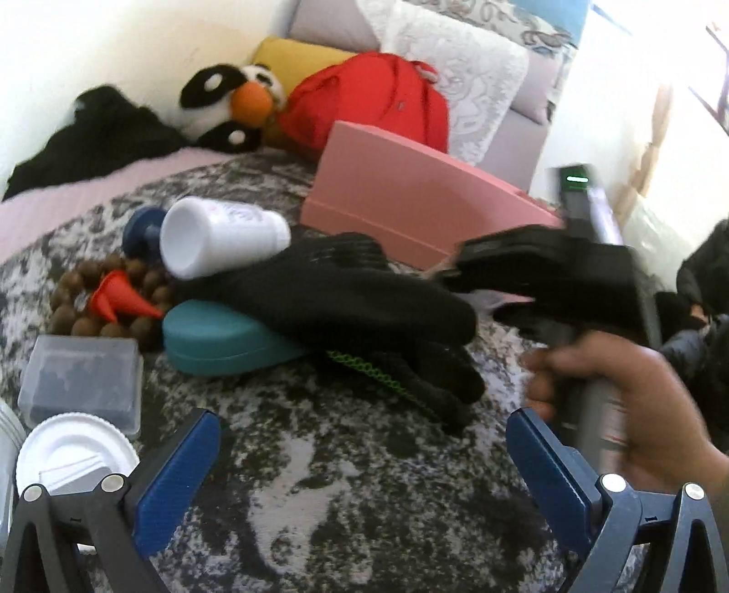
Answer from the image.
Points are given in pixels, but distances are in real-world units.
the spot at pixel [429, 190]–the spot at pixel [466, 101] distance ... 72cm
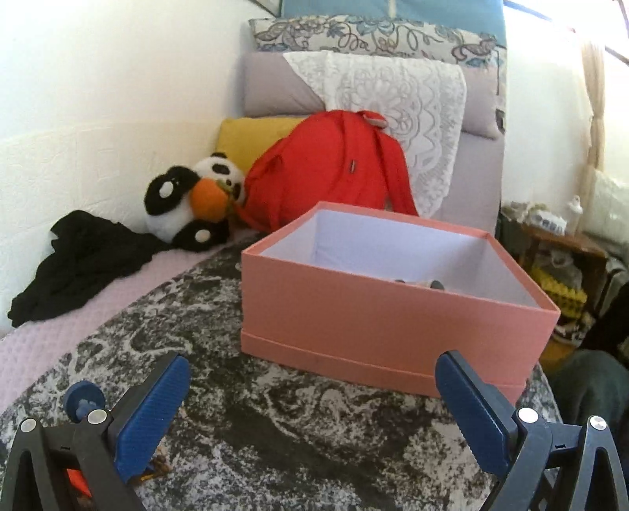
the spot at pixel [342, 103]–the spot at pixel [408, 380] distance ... 82cm
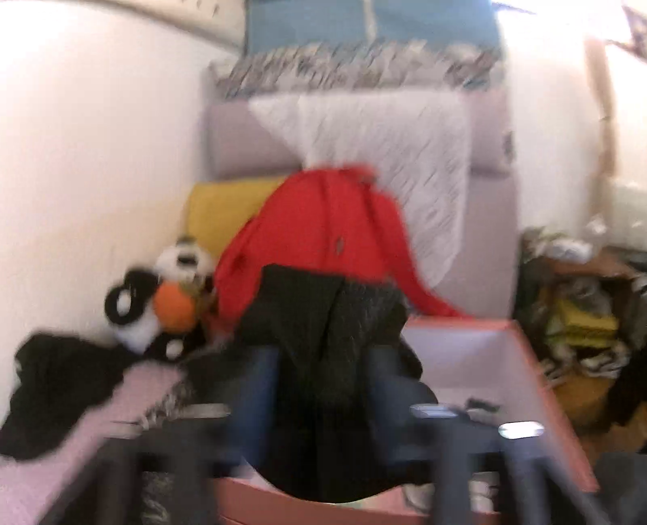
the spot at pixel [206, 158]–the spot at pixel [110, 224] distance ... 42cm
